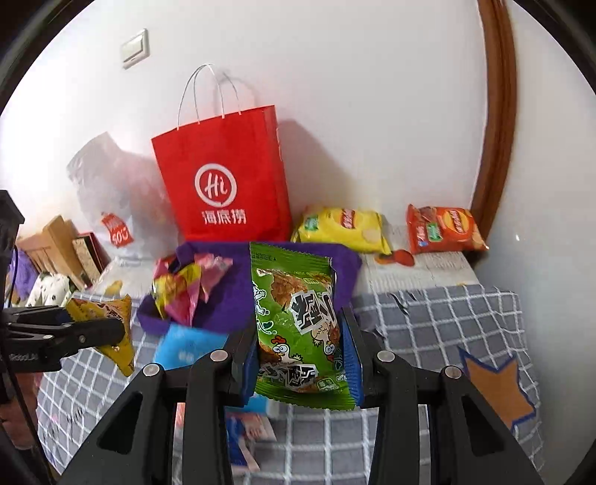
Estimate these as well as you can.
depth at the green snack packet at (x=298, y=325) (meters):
0.093
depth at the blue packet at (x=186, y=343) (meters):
0.236
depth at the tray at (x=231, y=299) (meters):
0.364
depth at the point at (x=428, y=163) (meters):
0.418
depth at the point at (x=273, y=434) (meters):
0.182
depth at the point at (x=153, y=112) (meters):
0.364
